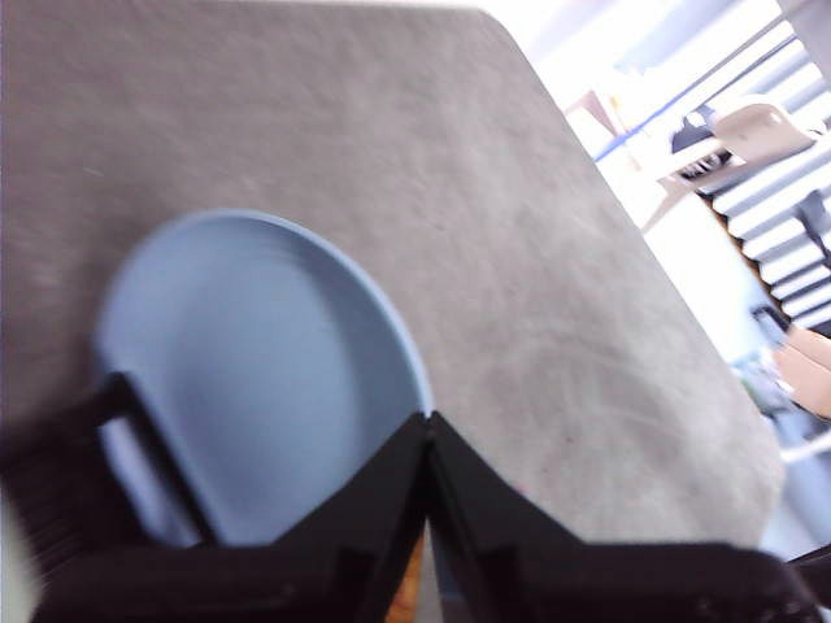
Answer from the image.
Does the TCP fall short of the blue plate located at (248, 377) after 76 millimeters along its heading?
Yes
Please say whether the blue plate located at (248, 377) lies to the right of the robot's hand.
No
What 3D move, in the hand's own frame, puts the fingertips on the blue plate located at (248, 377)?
Left 94 millimeters, down 69 millimeters and forward 174 millimeters
